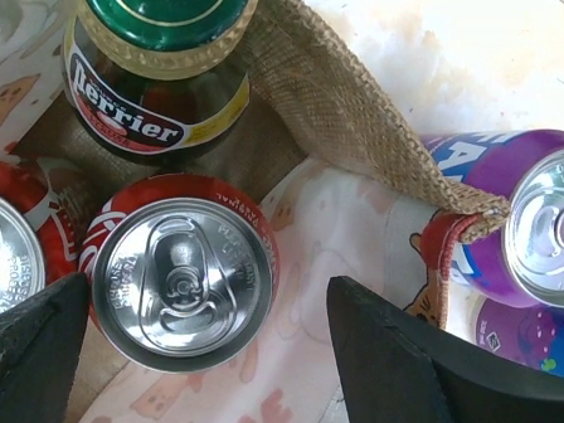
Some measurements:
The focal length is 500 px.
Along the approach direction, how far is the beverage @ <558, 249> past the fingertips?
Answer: 1.5cm
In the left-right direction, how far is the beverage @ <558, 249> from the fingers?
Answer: 11.6cm right
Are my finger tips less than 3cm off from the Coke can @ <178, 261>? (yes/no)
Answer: Yes
